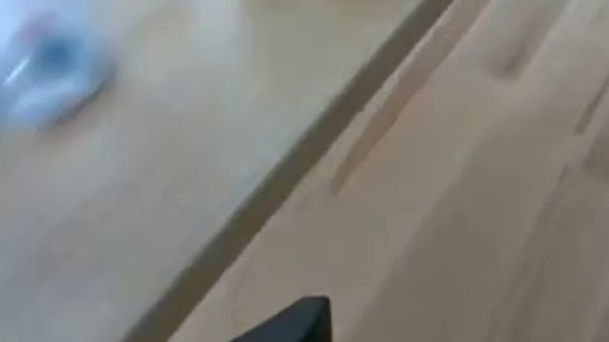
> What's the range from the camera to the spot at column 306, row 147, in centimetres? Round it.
16 cm from the camera.
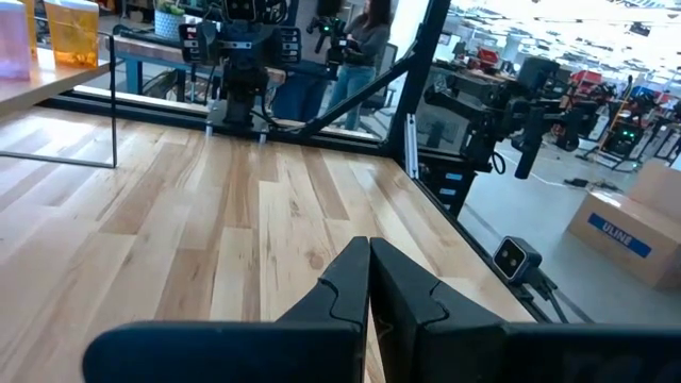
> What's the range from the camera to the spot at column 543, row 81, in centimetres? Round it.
80 cm from the camera.
